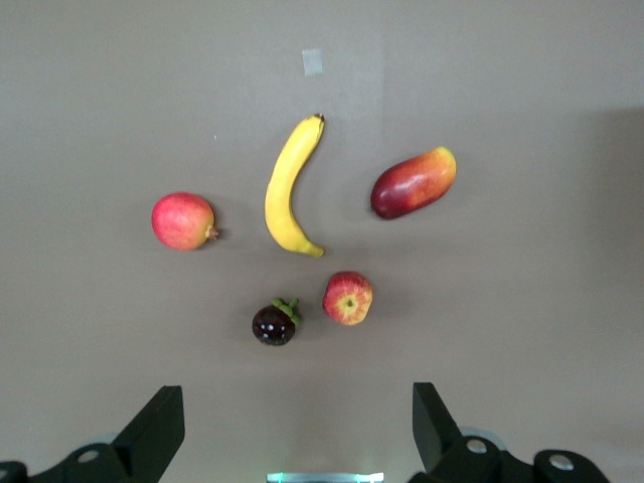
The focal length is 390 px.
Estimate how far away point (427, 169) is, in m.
0.478
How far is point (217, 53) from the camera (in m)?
0.499
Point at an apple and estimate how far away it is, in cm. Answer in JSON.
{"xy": [347, 299], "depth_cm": 50.9}
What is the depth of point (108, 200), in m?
0.548
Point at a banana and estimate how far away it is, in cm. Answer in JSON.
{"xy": [303, 141], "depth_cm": 49.2}
